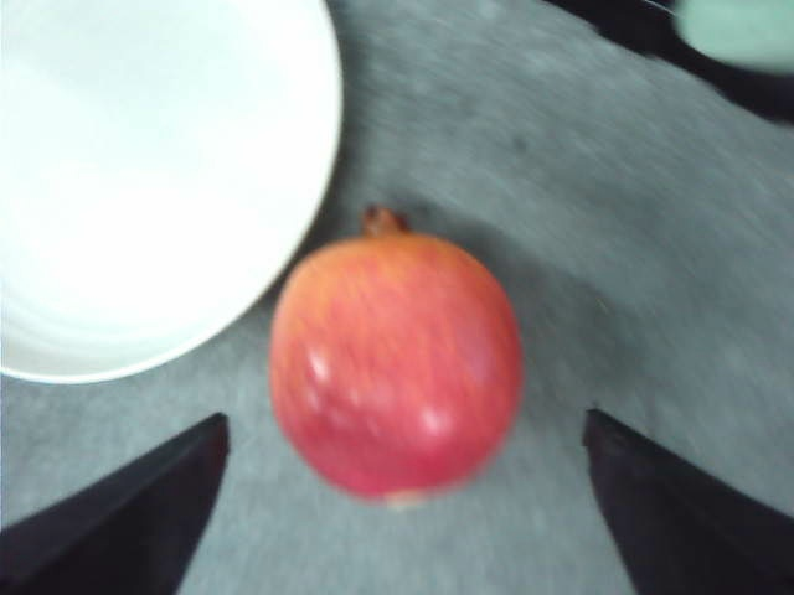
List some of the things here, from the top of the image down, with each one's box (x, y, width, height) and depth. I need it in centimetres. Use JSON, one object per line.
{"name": "white bowl", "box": [0, 0, 342, 383], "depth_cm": 23.6}
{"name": "red pomegranate", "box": [269, 207, 253, 294], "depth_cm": 14.0}

